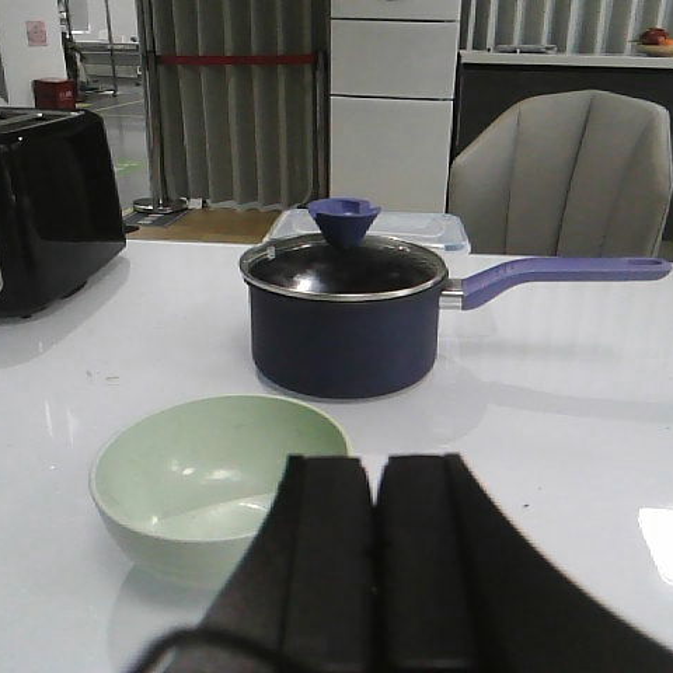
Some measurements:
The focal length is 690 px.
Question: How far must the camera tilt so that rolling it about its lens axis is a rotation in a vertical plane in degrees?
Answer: 25

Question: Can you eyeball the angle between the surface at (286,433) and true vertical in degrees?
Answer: 12

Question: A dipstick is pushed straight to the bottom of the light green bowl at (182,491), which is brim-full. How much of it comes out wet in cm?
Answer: 5.6

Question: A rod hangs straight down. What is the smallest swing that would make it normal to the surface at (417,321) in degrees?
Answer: 88

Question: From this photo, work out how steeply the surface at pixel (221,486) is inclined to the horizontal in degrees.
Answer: 3

